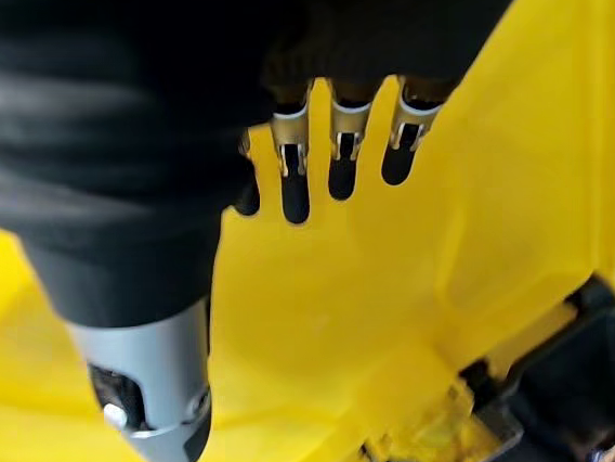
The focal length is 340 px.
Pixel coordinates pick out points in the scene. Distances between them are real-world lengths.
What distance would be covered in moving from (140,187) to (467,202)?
9.73 inches

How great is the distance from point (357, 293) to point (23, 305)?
19.5 cm

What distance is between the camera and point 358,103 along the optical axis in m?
0.107

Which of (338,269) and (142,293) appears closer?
(142,293)

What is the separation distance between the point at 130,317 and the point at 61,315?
0.015 m

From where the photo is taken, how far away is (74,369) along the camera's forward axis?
14.3cm

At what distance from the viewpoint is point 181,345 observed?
7.0cm

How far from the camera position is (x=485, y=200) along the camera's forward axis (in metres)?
0.265

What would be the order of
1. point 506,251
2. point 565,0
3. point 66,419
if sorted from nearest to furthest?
point 66,419
point 565,0
point 506,251

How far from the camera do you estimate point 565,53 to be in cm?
22.5

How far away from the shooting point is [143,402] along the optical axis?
0.234 ft

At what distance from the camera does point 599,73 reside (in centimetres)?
23.2

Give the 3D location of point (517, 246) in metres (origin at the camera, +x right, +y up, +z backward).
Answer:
(0.176, -0.014, -0.303)

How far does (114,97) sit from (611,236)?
1.217ft

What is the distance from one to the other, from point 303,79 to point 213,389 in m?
0.208

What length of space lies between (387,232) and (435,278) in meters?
0.083

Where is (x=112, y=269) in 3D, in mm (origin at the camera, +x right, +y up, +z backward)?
(-37, -7, -60)

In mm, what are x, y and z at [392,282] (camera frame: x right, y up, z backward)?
(63, -39, -258)

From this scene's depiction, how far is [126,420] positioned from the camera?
0.071 m

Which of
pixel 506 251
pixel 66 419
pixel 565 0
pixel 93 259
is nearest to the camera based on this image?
pixel 93 259

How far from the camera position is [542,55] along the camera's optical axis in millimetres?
221

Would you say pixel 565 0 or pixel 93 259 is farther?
pixel 565 0

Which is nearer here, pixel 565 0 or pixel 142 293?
pixel 142 293
